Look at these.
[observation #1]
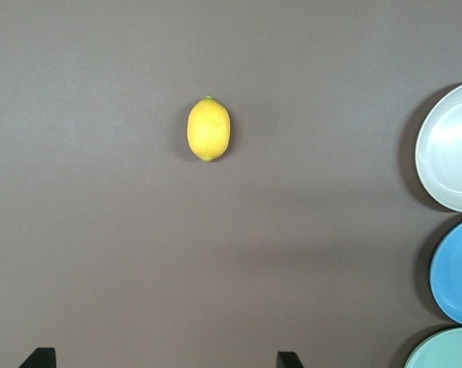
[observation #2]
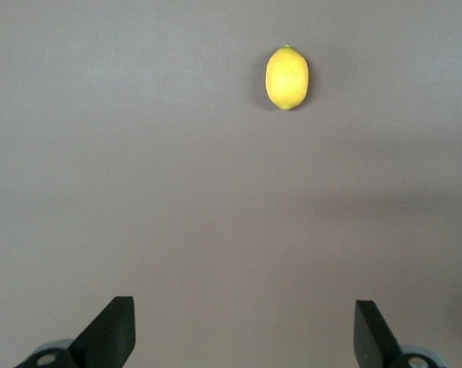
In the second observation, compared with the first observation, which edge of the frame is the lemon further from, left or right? left
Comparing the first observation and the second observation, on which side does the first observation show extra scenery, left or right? right
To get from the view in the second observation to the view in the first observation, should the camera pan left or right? right
